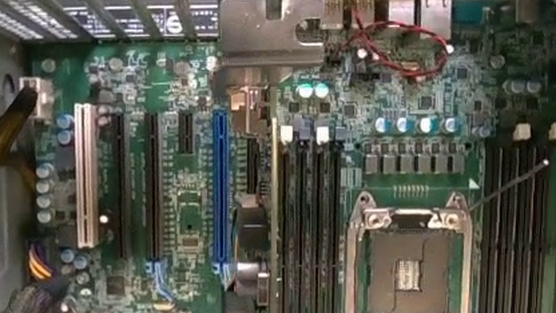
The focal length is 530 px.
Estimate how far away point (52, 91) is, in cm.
32.2
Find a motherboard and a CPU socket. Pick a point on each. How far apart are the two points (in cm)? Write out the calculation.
Motherboard: at (374, 203), depth ≈ 31.9 cm
CPU socket: at (408, 274), depth ≈ 32.2 cm
Difference in the image plane ≈ 4.9 cm
Depth difference = 32.2 − 31.9 = 0.3 cm
Total distance = √(difference in the image plane² + depth difference²) = √(4.9² + 0.3²) = 4.9 cm
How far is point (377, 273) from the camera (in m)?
0.322
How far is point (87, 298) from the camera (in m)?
0.332
